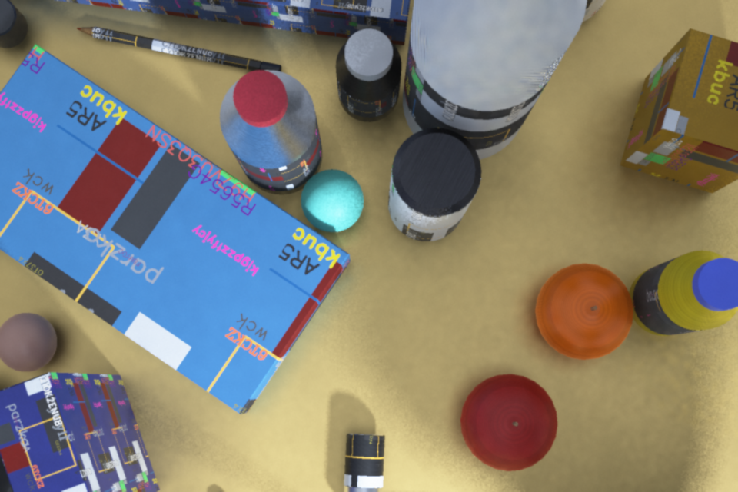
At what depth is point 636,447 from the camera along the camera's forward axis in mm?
814

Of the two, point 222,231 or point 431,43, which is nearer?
point 431,43

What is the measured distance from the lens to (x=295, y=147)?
0.712 metres

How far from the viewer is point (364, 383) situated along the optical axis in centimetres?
81.9

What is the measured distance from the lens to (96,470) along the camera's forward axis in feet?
2.160

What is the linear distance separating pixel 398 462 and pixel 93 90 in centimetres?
32.4

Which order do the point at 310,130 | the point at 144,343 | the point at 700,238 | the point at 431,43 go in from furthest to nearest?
the point at 700,238 → the point at 144,343 → the point at 310,130 → the point at 431,43

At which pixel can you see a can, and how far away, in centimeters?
(433, 183), 69.9 centimeters

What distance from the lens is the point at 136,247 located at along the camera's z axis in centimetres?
78.2

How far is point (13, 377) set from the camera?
819 mm

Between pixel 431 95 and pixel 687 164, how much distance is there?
191mm

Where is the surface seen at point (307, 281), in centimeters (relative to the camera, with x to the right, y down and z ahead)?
(-4.1, 2.3, 77.9)

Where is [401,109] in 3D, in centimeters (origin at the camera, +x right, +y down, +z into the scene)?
(2.3, -9.6, 84.1)

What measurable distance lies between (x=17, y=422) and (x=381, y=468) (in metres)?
0.260

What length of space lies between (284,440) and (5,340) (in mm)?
197

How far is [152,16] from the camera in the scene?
0.849m

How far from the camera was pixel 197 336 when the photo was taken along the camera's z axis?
775mm

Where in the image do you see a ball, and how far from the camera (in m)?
(27, 342), 0.783 m

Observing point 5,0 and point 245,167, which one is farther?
point 5,0
